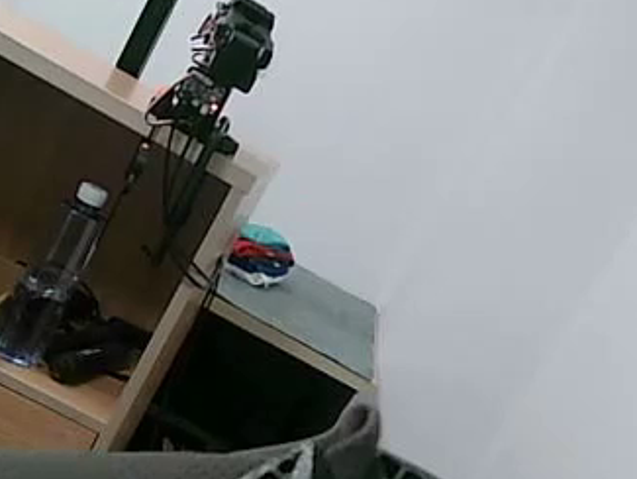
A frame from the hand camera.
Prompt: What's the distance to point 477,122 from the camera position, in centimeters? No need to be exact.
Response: Somewhere near 174 centimeters.

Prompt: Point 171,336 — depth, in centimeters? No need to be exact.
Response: It's 110 centimeters away.

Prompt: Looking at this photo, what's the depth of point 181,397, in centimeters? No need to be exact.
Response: It's about 147 centimeters away.

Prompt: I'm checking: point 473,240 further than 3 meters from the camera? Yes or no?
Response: no

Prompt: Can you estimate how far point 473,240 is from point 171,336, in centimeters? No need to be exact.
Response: Looks like 79 centimeters.

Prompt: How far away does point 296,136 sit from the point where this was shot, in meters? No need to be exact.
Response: The camera is 1.78 meters from point 296,136.

